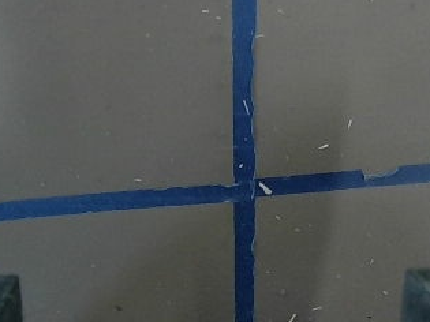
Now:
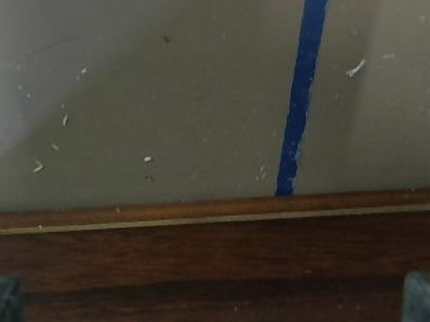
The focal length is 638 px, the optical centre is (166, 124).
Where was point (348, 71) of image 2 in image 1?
out of view
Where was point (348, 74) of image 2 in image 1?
out of view
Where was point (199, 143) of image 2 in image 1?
out of view
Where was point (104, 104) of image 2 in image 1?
out of view
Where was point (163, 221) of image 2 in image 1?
out of view
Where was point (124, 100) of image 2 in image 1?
out of view
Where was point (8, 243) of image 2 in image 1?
out of view
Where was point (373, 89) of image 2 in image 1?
out of view
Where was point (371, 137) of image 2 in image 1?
out of view
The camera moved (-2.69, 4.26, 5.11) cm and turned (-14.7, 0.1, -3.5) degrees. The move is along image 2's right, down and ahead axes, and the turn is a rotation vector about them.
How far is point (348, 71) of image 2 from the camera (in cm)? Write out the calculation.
Match in image 1: out of view, so can't triangulate
Estimated depth ≈ 28.7 cm
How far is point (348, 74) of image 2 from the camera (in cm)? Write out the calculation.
Match in image 1: out of view, so can't triangulate
Estimated depth ≈ 28.8 cm
